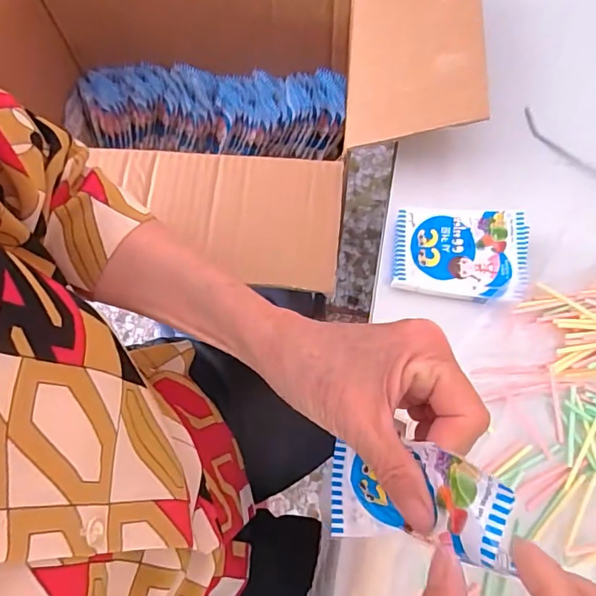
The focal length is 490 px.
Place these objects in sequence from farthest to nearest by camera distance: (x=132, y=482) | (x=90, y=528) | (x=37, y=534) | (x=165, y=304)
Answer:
(x=165, y=304) > (x=132, y=482) > (x=90, y=528) > (x=37, y=534)

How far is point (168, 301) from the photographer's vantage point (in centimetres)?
28.8

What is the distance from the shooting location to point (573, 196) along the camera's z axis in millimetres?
431

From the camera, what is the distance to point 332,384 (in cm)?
22.5

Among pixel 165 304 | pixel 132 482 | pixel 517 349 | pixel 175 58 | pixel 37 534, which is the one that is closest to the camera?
pixel 37 534

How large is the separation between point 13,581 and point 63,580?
0.88 inches

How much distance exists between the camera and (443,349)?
22.2cm

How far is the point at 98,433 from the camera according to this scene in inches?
9.41

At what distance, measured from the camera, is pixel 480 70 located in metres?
0.40

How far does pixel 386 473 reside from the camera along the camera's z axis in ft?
0.71

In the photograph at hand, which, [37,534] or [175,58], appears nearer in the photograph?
[37,534]

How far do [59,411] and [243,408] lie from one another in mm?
541

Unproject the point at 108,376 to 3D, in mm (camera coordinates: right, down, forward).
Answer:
(-95, 40, 247)

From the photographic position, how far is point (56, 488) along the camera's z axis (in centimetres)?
21.1

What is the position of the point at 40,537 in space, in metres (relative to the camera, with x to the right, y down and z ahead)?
(-0.103, 0.096, 0.197)

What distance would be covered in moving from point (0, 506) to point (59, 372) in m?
0.06

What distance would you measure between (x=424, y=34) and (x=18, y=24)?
48.7cm

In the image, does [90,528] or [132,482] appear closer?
[90,528]

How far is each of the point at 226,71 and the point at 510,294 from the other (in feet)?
1.66

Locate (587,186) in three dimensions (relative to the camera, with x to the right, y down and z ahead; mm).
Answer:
(260, -100, 436)

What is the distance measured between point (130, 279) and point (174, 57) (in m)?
0.49

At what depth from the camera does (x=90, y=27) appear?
2.065 feet

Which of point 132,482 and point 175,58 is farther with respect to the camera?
point 175,58
